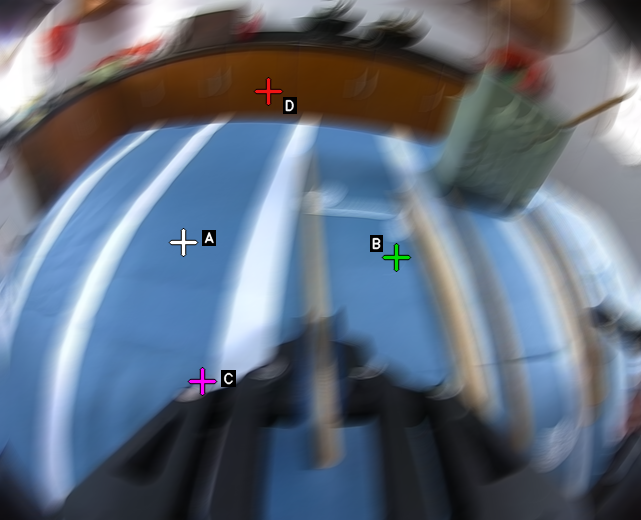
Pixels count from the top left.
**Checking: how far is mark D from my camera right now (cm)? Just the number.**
103.2

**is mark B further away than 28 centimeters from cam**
No.

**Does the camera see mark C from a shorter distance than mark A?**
Yes.

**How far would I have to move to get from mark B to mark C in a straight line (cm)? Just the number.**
14.3

